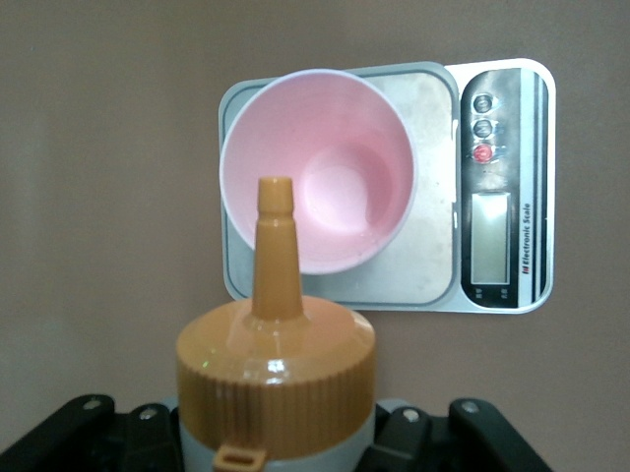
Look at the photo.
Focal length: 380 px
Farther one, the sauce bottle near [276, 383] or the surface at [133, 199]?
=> The surface at [133, 199].
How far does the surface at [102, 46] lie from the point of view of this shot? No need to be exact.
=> About 12 inches.
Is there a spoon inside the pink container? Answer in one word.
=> No
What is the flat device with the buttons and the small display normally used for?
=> weighing things
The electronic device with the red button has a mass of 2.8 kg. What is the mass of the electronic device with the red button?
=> 2.8 kg
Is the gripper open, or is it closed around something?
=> The gripper is closed around a bottle.
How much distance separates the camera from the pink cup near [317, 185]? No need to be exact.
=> About 9 inches.
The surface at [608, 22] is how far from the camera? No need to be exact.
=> About 9 inches.
